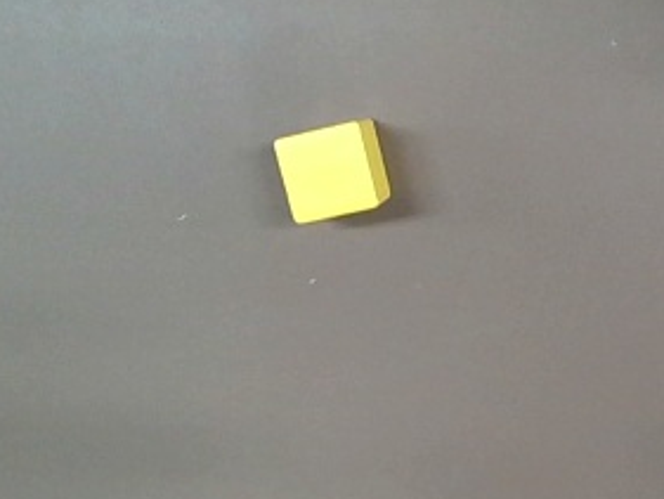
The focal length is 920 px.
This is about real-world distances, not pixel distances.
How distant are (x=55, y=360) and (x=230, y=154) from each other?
0.183 metres

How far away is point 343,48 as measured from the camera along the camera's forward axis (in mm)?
558

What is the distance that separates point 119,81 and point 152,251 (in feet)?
0.348

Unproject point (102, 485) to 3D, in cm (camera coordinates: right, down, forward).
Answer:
(-15.1, 16.0, 64.3)

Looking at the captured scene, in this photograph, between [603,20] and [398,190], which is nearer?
[603,20]

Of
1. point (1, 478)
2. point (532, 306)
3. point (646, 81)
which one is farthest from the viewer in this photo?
point (1, 478)

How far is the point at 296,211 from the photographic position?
0.531 meters

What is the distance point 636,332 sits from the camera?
54.4cm

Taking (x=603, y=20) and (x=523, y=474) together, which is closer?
(x=603, y=20)

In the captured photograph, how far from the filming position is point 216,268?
0.599 meters

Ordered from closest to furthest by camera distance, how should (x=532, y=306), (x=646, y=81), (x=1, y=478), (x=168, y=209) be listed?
1. (x=646, y=81)
2. (x=532, y=306)
3. (x=168, y=209)
4. (x=1, y=478)

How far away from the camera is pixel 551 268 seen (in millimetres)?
550

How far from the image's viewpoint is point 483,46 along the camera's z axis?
0.539m

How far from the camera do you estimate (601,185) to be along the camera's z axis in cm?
53.6

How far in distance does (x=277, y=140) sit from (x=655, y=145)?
0.229 meters

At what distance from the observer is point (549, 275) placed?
551 millimetres

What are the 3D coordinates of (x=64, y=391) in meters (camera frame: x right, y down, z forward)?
(-0.173, 0.094, 0.637)

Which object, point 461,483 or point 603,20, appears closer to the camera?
point 603,20

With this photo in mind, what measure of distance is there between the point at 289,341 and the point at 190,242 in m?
0.088

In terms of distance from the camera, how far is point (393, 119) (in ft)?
1.832

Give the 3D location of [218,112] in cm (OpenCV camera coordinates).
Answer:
(-6.6, -8.3, 58.2)

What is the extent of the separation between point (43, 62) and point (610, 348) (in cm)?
39.1

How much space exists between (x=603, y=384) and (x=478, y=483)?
0.105 meters
